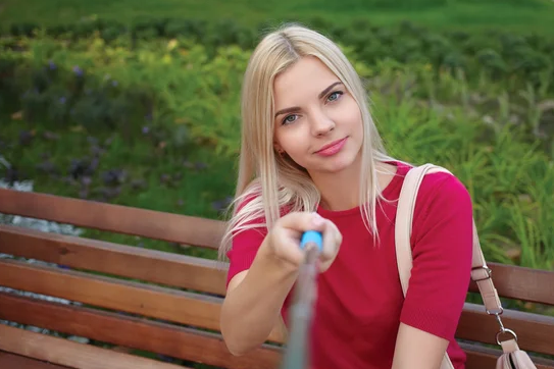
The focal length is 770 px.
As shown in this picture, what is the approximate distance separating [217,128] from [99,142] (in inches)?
24.9

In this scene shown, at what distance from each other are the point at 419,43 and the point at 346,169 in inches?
70.8

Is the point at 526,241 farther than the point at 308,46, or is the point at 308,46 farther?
the point at 526,241

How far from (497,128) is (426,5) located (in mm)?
695

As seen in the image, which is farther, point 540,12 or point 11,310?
point 540,12

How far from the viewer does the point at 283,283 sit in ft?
4.79

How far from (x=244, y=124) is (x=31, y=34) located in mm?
2776

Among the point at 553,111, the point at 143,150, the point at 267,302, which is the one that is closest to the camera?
the point at 267,302

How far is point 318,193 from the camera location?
6.04 feet

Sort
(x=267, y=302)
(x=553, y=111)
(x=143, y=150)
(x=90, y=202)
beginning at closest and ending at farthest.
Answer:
(x=267, y=302) < (x=90, y=202) < (x=553, y=111) < (x=143, y=150)

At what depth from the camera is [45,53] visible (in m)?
4.09

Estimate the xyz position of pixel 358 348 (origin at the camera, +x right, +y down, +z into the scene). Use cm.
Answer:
(19, 38, 178)

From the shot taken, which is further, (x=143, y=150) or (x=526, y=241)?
(x=143, y=150)

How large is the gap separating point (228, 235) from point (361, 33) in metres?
1.89

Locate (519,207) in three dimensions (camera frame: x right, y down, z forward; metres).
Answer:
(0.90, 0.09, 2.86)

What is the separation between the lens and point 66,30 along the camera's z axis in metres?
4.09

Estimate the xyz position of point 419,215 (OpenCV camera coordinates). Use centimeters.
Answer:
(31, 7, 168)

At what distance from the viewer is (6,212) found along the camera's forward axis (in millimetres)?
2692

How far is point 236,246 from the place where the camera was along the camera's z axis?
1.79 m

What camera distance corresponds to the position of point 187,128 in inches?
144

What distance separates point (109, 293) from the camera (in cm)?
248

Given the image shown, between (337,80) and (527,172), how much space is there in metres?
1.51

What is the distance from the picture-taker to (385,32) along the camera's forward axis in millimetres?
3458
